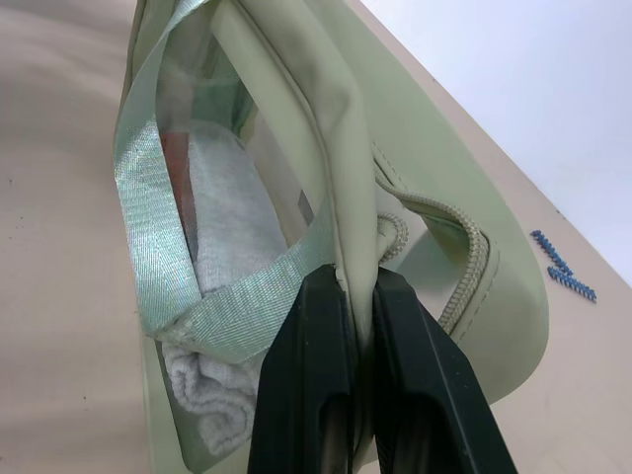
From the viewpoint of this photo, the green webbing strap at (163,257) is 16 centimetres away.
Measured from the camera, the spot at (490,32) is 62 centimetres away.
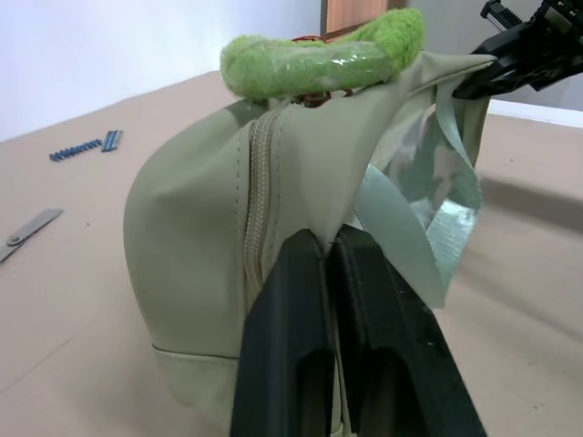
From the viewpoint of this photo, the blue strip at (86,146) is 47 centimetres away.
Measured from the camera, the spot at (145,229) is 12 centimetres away.
